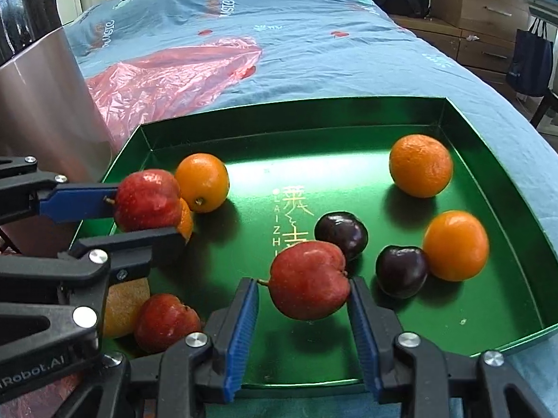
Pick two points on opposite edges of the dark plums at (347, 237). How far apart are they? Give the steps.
True span ≈ 2.9 cm
Edge pixels: (322, 216), (363, 251)
Span in pixels = √((363 − 322)² + (251 − 216)²) = 54 px
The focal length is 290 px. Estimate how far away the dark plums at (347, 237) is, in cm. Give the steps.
Distance = focal length × true span ÷ span in pixels = 290 × 2.9 ÷ 54 = 15.6 cm
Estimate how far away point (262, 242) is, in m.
0.18
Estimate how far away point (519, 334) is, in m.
0.12
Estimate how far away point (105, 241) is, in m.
0.09
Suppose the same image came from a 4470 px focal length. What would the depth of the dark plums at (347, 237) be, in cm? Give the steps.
Distance = focal length × true span ÷ span in pixels = 4470 × 2.9 ÷ 54 = 240.1 cm
